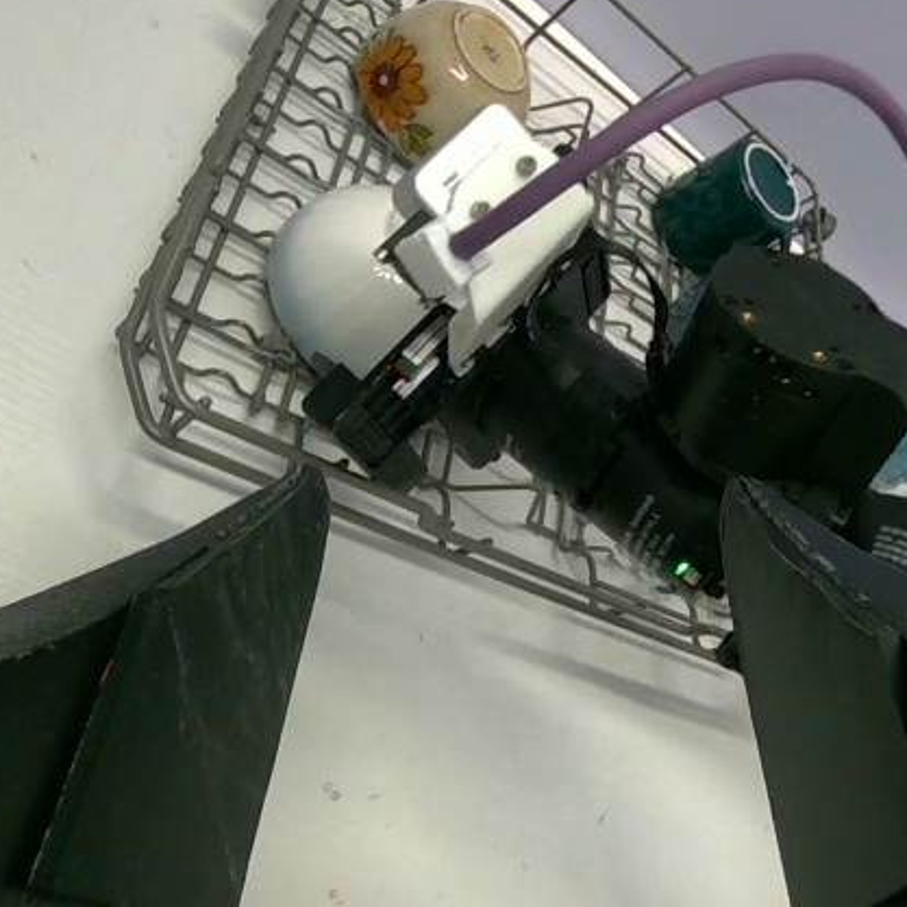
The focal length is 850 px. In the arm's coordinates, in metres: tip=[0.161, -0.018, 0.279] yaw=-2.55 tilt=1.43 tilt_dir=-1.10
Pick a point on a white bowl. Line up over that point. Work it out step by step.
White bowl: pixel (331, 277)
Going straight down, the gripper lands at: (81, 686)
Gap right in the image: about 0.047 m
Gap up in the image: about 0.189 m
Image right, in the arm's axes = (cos(yaw), sin(yaw)) = (cos(-2.55), sin(-2.55)) = (-0.830, -0.558)
Image up, in the arm's axes = (-sin(yaw), cos(yaw)) = (0.558, -0.830)
Move = gap right * image right + gap up * image up = 0.047 * (-0.830, -0.558) + 0.189 * (0.558, -0.830) = (0.066, -0.183) m
Target = tip + move = (0.161, -0.018) + (0.066, -0.183) = (0.227, -0.201) m
Length of the move = sqrt(0.066^2 + (-0.183)^2) = 0.195 m
Already lined up (within 0.02 m)? 0.195 >= 0.02, so no
